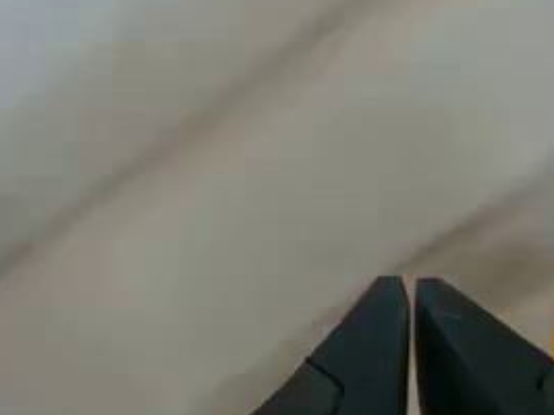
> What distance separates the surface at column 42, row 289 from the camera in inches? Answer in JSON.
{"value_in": 6.7}
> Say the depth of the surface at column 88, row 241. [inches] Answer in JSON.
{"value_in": 6.6}
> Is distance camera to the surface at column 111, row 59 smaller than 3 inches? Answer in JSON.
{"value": false}
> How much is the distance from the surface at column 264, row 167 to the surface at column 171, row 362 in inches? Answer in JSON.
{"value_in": 2.0}
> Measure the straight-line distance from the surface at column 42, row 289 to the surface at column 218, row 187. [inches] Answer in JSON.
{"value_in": 2.0}
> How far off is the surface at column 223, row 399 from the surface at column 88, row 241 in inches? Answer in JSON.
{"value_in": 1.9}
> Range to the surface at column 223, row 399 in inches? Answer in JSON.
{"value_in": 6.2}
